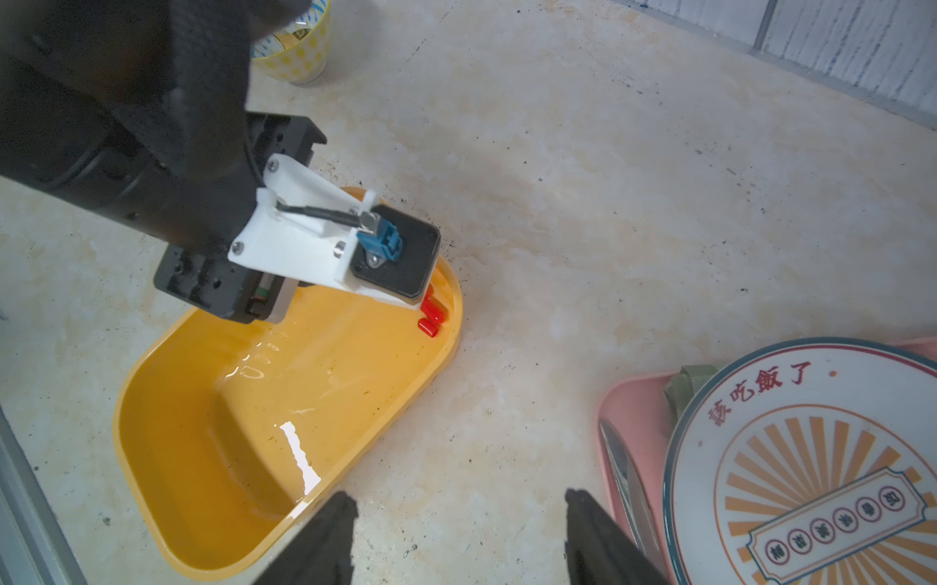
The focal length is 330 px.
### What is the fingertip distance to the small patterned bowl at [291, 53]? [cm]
~40.6 centimetres.

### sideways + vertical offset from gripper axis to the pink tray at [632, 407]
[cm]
12.2 centimetres right, 7.7 centimetres down.

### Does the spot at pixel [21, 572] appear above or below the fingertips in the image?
Below.

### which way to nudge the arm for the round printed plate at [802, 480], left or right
Right.

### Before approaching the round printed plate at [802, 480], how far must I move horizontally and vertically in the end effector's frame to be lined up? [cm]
20.9 centimetres right, 9.0 centimetres down.

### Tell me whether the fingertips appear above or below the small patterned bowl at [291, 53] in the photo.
Below.

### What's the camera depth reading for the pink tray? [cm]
~23.7 centimetres.

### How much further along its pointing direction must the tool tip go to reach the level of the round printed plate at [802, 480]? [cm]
~7.7 centimetres.

